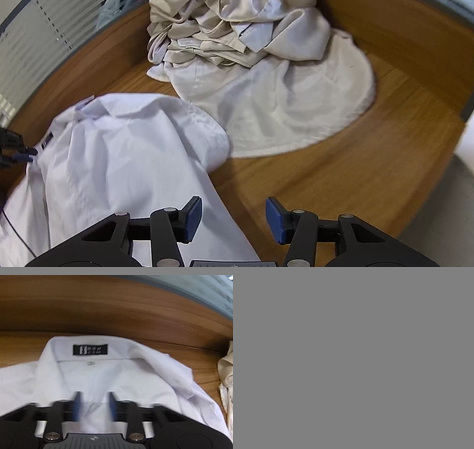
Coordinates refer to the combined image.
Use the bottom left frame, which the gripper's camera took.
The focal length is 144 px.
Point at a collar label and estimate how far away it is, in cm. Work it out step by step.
Position in the image: (90, 349)
Edge pixels: (72, 350), (107, 349)
Size in pixels = √((107 − 72)² + (350 − 349)²) = 35 px
Physical size ≈ 5.8 cm
Depth = focal length × physical size ÷ size in pixels = 144 × 5.8 ÷ 35 = 23.9 cm
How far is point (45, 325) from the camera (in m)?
0.24
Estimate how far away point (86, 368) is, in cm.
23.4
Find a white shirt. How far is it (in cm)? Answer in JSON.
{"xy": [108, 377], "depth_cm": 23.2}
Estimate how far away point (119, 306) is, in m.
0.21
